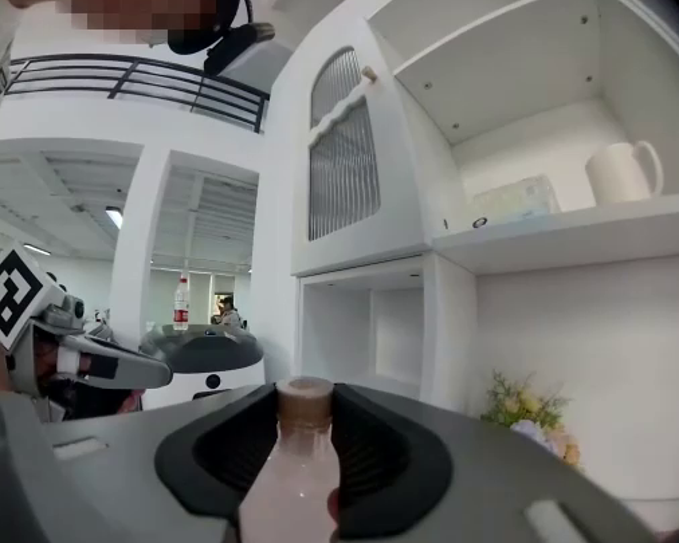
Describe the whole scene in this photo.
A gripper with black jaws holds a bottle with a brownish cap in front of white cabinetry and shelves. Other equipment and a bottle with a red label can be seen to the left, with a black railing above. Some flowers sit on the right.
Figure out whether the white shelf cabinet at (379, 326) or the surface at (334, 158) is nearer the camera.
surface at (334, 158)
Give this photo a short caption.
A gripper holds a capped bottle in a bright room with white cabinets.
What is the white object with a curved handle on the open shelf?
It is a mug.
